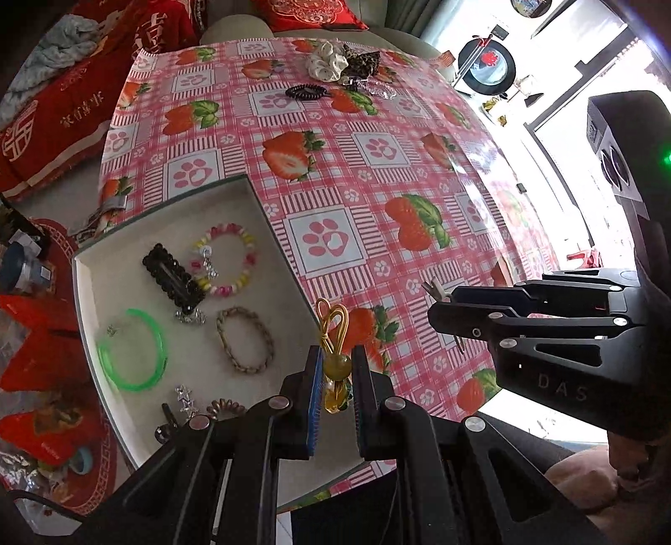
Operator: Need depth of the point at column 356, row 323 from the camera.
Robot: 0.254 m
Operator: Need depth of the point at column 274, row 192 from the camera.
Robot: 0.269 m
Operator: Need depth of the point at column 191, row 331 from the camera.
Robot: 0.203 m
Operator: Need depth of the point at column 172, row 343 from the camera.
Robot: 0.194 m
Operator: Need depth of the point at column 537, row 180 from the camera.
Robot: 1.609 m
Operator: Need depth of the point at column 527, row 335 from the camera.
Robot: 0.084 m
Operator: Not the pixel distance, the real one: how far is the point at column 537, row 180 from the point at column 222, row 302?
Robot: 2.473 m
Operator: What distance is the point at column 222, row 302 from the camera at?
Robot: 0.217 m
